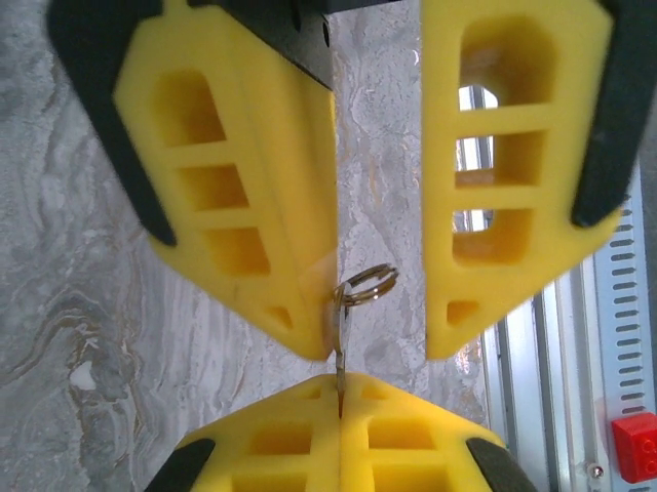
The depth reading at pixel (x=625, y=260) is 29.7 cm.
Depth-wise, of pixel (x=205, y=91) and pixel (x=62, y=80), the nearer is pixel (x=205, y=91).
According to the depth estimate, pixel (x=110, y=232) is 28.1 cm from the camera.
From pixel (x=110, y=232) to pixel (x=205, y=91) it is 26.1 cm.
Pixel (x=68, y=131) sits 27.4 cm from the camera.
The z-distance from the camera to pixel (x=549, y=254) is 5.7 cm.
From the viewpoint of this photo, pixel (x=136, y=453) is 29.6 cm away.
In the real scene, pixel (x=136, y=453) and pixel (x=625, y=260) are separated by 39.2 cm, point to point.
